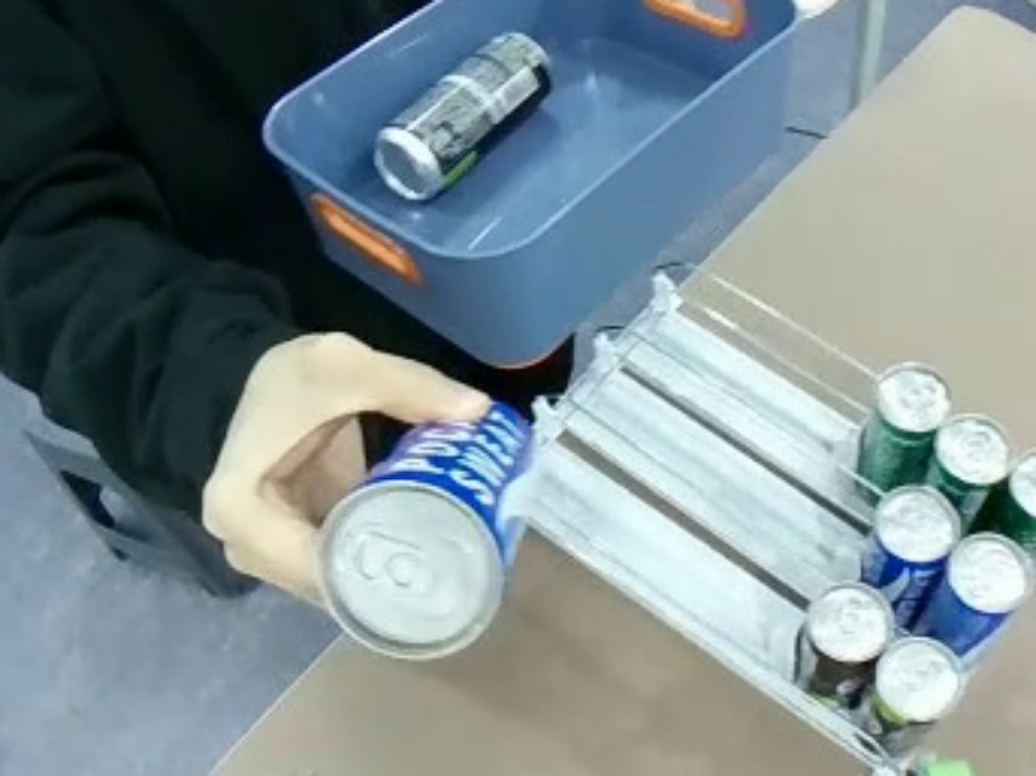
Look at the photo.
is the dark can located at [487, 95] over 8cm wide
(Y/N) N
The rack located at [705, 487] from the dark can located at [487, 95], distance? 34.4cm
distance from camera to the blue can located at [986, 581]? 62.7cm
